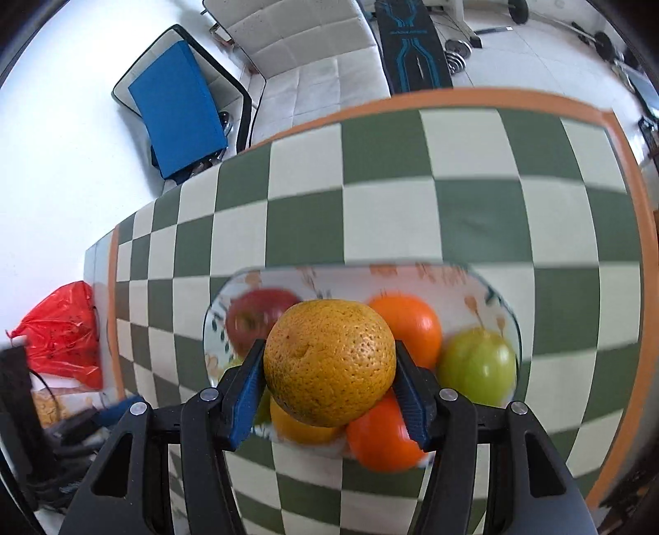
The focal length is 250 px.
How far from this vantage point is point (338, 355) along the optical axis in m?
0.082

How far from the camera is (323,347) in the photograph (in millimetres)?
83

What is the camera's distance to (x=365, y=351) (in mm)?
84

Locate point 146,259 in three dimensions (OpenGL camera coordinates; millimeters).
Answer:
(-298, 32, -339)

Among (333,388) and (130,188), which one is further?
(130,188)

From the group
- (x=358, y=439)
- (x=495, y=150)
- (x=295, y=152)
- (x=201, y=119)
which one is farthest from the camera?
(x=201, y=119)

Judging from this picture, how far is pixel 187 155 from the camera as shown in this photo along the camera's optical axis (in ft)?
2.248

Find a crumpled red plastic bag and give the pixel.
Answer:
(61, 333)

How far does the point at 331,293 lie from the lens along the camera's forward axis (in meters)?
0.204

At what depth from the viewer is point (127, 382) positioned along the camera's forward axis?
0.369m

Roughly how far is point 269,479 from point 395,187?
0.349 metres

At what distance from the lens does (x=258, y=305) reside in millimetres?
173

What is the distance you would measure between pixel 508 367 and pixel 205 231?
0.326 meters

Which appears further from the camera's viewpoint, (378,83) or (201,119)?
(201,119)

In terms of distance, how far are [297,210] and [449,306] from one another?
15.9 cm

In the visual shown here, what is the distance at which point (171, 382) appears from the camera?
0.302m

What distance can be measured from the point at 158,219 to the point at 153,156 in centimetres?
73.9

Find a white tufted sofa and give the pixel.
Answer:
(314, 54)

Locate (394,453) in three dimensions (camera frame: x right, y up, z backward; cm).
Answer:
(4.2, -11.0, -12.9)
